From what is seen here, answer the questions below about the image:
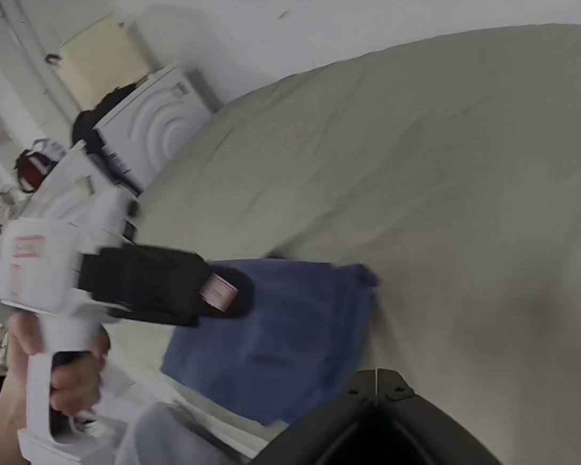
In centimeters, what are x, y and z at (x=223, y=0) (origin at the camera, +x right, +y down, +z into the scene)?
(-38.3, -103.8, 113.3)

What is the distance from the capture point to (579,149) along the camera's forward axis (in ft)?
0.784

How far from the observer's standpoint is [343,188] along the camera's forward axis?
0.425m

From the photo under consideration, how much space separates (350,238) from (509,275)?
0.609 ft

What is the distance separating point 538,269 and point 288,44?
133.1 cm

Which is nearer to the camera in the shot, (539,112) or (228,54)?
(539,112)

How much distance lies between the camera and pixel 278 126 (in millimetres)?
754

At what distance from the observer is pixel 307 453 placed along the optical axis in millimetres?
61

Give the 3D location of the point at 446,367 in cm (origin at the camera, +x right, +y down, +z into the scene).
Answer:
(12.0, 11.0, 20.3)

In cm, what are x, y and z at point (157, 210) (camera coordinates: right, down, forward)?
(-39.8, -6.6, 85.8)

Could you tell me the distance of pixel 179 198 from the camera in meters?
0.800

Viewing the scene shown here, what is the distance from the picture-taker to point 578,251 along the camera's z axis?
0.183 meters

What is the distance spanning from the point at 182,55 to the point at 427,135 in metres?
1.593

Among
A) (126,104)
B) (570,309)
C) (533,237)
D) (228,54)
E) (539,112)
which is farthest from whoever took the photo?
(228,54)

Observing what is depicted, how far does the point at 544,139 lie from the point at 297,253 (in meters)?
0.361

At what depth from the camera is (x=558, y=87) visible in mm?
323

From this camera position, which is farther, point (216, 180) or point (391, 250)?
point (216, 180)

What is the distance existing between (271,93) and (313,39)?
324 mm

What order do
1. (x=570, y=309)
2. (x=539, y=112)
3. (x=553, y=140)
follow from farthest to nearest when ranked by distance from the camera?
(x=539, y=112)
(x=553, y=140)
(x=570, y=309)

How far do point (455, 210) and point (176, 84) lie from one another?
1.505 meters

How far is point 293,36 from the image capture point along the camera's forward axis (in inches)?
45.05

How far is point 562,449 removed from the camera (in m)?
0.110
